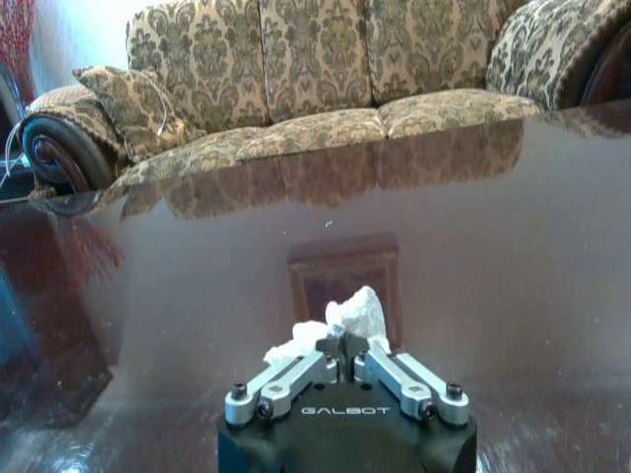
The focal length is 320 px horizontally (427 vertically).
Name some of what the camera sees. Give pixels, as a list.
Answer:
- table [444, 245]
- crumpled white paper [350, 316]
- tiny white scrap [327, 224]

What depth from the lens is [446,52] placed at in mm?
1431

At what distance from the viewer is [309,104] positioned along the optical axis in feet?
5.100

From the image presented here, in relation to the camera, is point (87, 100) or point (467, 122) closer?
point (467, 122)

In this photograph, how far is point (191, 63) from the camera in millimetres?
1604

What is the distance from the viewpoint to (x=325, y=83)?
1.535 metres

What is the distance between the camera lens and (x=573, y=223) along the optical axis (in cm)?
31.0

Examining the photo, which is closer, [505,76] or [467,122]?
[467,122]

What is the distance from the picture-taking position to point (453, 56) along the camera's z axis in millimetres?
1432

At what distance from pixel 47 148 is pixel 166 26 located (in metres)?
0.729

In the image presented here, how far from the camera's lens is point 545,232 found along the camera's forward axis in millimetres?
308

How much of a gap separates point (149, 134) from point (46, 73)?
4.303 feet

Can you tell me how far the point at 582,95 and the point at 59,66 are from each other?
2685 mm

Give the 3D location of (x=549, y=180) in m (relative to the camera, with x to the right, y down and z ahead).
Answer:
(0.293, -0.058, 0.403)

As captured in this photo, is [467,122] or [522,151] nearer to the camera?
[522,151]

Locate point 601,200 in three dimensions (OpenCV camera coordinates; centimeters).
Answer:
(30.0, -3.2, 33.5)

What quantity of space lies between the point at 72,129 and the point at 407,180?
4.229 feet

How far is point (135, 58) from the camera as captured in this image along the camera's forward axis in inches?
64.28
